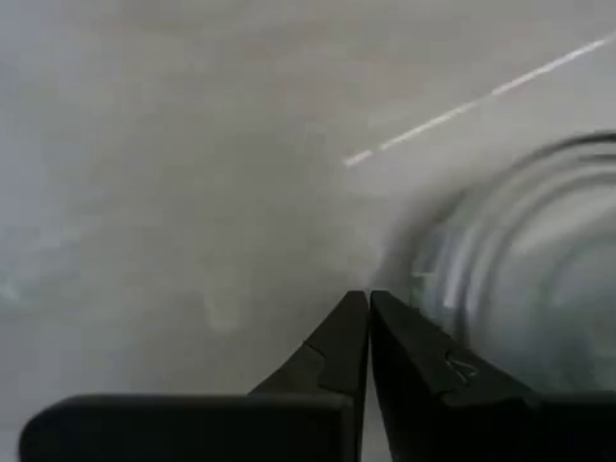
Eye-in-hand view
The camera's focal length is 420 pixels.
The distance from the camera to the spot at pixel (470, 368) comes out to 64mm.
Along the camera's viewing axis, the spot at pixel (329, 200) is 115mm out.
A straight line from the spot at pixel (508, 112) to the spot at pixel (476, 339) would be 67mm long.
The direct distance between the spot at pixel (335, 198) and the spot at pixel (610, 107) works out to 89mm.
Looking through the camera, the spot at pixel (157, 30) is about 119mm away.
